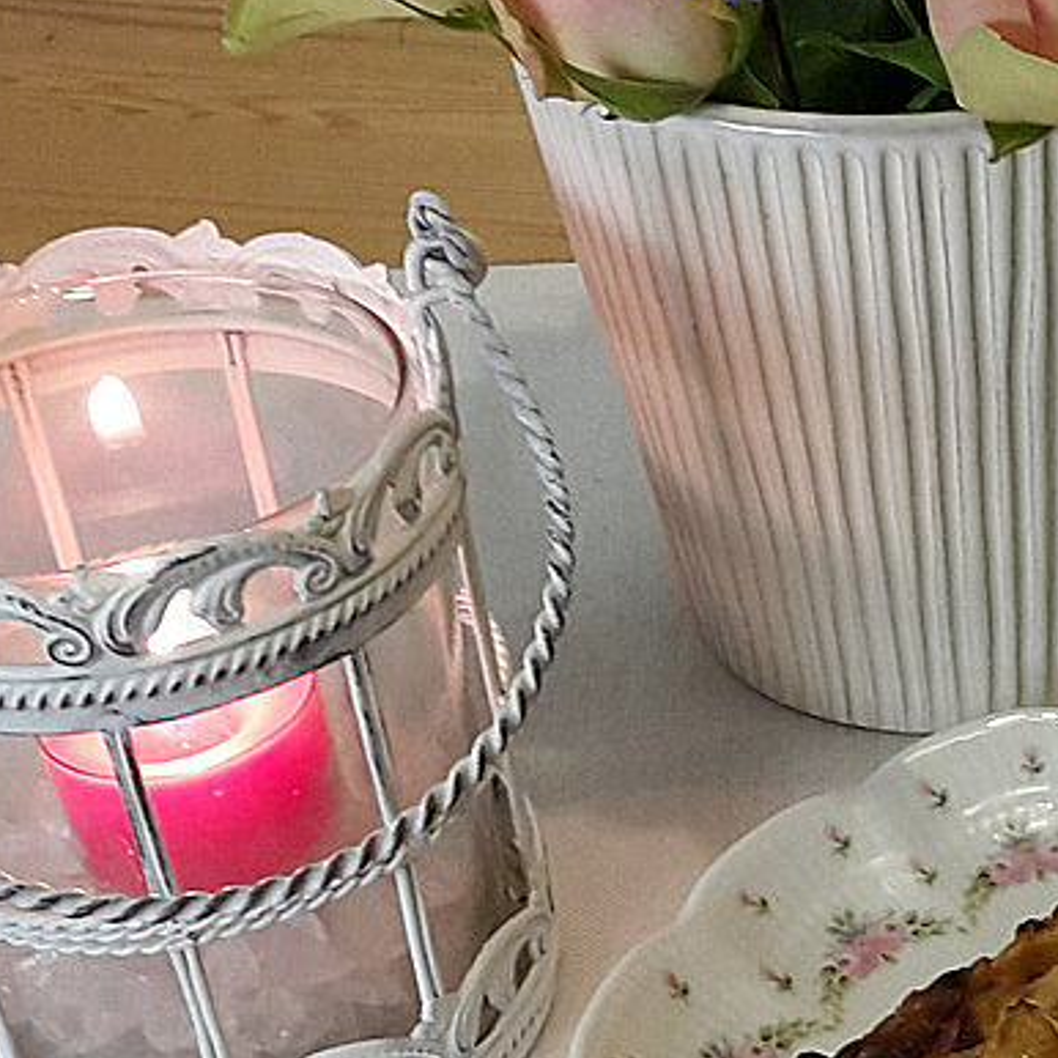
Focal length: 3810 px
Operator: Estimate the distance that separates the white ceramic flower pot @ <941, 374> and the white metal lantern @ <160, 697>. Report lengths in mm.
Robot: Roughly 141 millimetres
